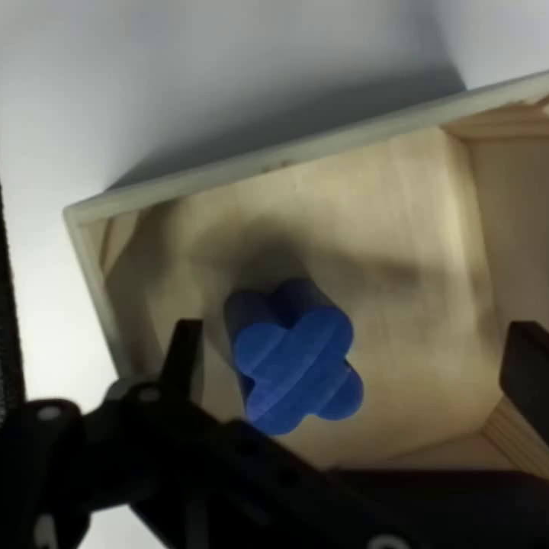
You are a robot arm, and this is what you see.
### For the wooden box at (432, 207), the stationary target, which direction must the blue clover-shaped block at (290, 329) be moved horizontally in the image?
Right

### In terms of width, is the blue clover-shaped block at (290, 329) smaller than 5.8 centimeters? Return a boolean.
True

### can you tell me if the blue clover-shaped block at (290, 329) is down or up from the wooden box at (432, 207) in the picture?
Down

